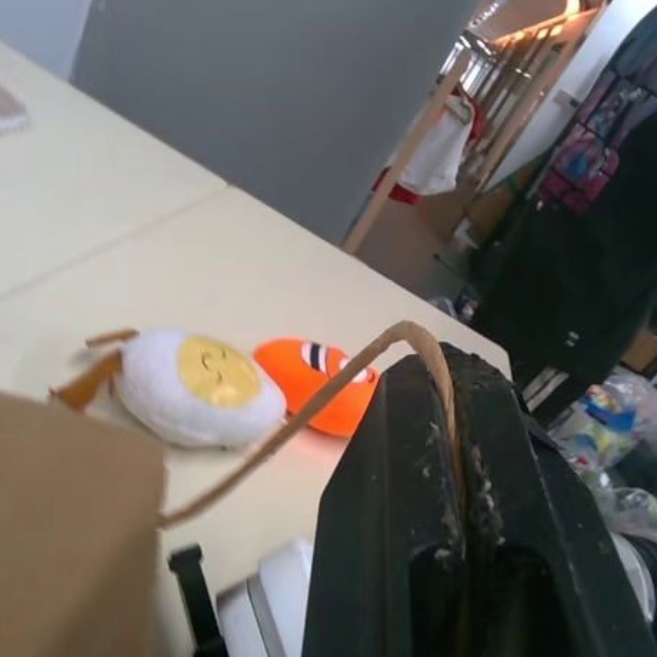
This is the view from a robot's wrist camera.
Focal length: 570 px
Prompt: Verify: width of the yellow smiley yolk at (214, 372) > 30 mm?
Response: Yes.

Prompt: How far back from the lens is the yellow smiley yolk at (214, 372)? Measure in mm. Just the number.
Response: 308

